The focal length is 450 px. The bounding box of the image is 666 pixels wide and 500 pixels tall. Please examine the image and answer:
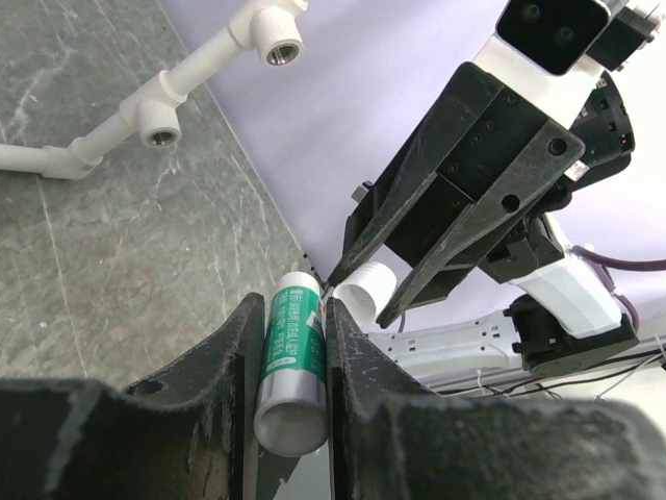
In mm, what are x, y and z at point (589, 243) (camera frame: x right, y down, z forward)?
(444, -12, 788)

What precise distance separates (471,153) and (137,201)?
473mm

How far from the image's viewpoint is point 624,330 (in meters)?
0.471

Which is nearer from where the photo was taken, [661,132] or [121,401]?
[121,401]

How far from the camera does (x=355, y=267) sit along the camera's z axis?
18.9 cm

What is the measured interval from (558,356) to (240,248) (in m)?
0.467

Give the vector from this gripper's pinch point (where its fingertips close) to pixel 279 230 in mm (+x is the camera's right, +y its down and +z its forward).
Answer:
(-89, -54, 680)

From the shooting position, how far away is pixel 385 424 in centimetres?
3.4

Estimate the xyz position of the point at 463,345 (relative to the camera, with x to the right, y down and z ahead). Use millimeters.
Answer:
(161, 118, 558)

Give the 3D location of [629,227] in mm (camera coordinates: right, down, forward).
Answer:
(495, -37, 762)

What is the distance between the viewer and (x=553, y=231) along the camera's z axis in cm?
38.4

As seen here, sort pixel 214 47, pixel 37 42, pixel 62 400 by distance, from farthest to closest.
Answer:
1. pixel 37 42
2. pixel 214 47
3. pixel 62 400

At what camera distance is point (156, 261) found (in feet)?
1.853

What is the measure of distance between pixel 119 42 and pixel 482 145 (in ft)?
2.084

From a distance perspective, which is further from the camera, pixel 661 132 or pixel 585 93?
pixel 661 132

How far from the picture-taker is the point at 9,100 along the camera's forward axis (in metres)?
0.475

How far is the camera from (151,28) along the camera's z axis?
728mm

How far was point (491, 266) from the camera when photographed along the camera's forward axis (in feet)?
1.176

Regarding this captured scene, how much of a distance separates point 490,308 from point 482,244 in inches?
26.48

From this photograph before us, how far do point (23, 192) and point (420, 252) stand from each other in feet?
1.397

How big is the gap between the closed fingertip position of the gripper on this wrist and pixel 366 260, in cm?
4.9

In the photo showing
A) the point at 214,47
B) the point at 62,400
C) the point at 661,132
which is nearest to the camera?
the point at 62,400

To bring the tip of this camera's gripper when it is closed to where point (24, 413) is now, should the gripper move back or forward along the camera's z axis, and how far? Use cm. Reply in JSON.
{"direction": "back", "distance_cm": 11.7}

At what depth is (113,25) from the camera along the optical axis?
2.149ft

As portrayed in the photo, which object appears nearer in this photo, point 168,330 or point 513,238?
point 513,238

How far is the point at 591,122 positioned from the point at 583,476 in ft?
0.961

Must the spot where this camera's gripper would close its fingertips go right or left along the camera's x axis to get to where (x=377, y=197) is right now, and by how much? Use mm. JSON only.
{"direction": "right", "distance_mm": 34}
